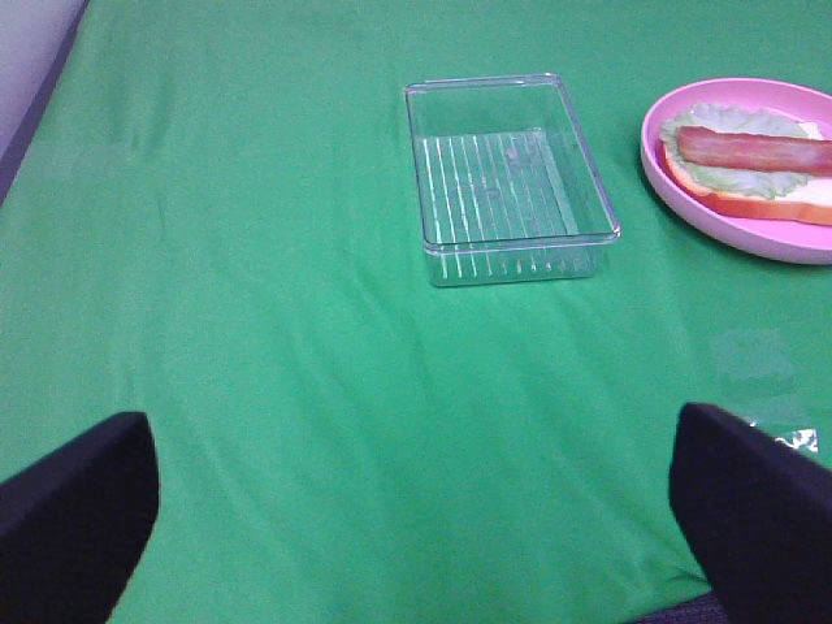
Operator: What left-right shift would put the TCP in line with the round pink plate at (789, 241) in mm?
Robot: 266 to the right
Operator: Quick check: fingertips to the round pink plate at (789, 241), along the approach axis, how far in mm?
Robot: 326
